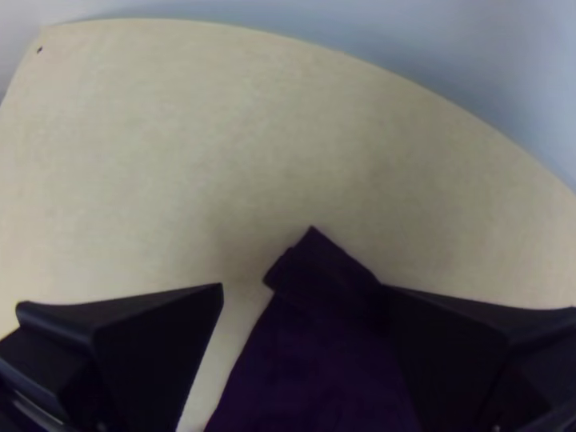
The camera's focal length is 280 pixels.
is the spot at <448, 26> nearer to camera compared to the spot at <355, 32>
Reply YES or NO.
YES
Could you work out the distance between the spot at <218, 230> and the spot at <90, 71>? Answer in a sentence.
The distance from the spot at <218, 230> to the spot at <90, 71> is 6in.
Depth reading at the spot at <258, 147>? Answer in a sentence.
From where the picture was taken, the spot at <258, 147> is about 5in away.
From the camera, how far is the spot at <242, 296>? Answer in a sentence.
The spot at <242, 296> has a depth from the camera of 5in.
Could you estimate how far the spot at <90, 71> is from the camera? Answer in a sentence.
The depth at the spot at <90, 71> is 5in.
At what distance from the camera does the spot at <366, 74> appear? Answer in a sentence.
Measured from the camera, the spot at <366, 74> is 6in away.
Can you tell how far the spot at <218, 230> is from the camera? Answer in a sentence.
The depth at the spot at <218, 230> is 5in.
